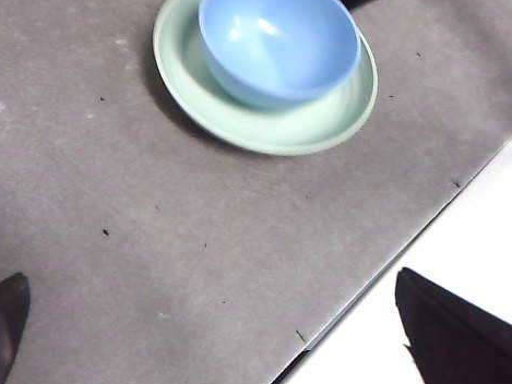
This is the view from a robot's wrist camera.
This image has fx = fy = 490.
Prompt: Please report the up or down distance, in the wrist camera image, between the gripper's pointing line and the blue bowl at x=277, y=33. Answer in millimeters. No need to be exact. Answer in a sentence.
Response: It's 23 mm up.

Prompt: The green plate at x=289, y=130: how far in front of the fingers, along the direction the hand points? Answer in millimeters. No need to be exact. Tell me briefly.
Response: Approximately 319 mm.

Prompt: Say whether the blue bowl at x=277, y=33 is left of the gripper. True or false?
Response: false

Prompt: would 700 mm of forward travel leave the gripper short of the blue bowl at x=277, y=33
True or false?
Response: false

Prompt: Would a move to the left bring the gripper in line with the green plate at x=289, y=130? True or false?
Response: false

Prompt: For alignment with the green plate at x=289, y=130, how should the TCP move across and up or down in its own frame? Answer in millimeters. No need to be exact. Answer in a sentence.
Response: It's 66 mm right and 54 mm down.

